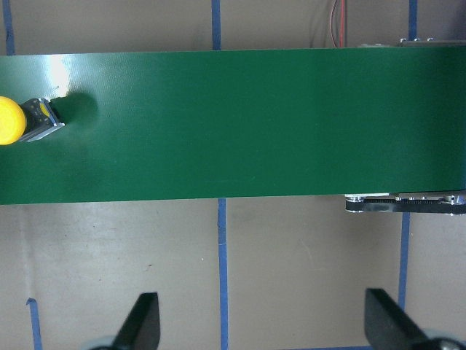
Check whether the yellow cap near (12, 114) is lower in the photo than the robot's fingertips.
No.

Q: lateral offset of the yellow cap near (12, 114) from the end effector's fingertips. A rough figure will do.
It comes to 0.20 metres left.

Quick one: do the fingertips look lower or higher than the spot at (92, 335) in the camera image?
The fingertips are higher in the camera image.

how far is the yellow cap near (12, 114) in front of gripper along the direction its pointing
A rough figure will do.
Roughly 0.14 metres ahead of the tips.

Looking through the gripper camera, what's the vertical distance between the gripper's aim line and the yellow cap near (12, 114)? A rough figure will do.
That's 0.09 metres up, gripper frame.

